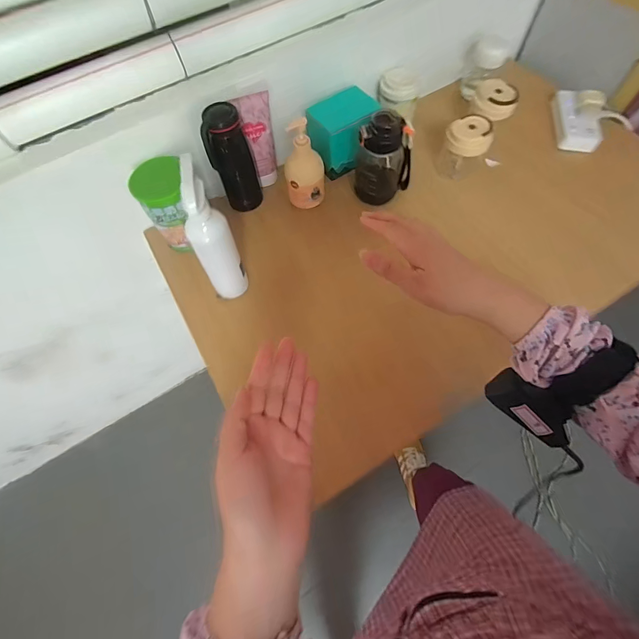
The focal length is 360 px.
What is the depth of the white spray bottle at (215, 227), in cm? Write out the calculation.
Edges: (180, 157), (246, 290)
Real span ≈ 23.4 cm
Span in pixels = √((246 - 180)² + (290 - 157)²) = 148 px
Distance from the camera = focal length × real span / span in pixels = 360 × 23.4 / 148 = 56.9 cm
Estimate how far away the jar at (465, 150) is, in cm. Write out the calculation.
Edges: (465, 116), (465, 175)
Real span ≈ 11.7 cm
Span in pixels = 175 - 116 = 59 px
Distance from the camera = focal length × real span / span in pixels = 360 × 11.7 / 59 = 71.4 cm
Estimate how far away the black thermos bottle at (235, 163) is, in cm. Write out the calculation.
Edges: (212, 103), (248, 211)
Real span ≈ 21.4 cm
Span in pixels = √((248 - 212)² + (211 - 103)²) = 114 px
Distance from the camera = focal length × real span / span in pixels = 360 × 21.4 / 114 = 67.6 cm
